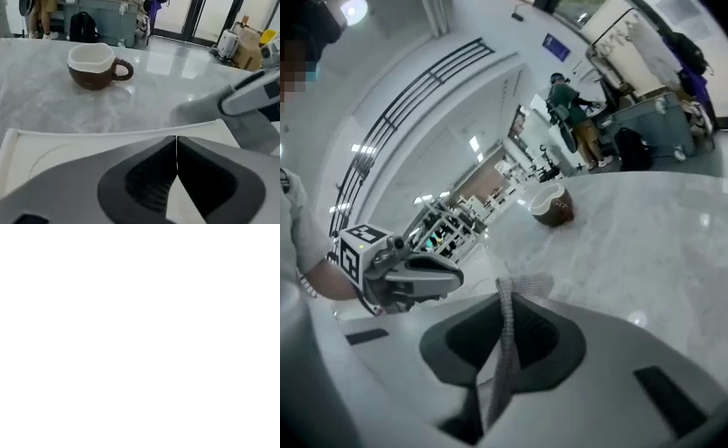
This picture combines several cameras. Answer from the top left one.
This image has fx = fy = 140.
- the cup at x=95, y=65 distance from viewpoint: 0.25 metres.
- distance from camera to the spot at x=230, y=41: 1.71 metres.
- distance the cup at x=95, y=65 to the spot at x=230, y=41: 2.38 metres.
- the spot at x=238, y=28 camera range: 1.67 metres.
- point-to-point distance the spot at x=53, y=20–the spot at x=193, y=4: 2.59 metres.
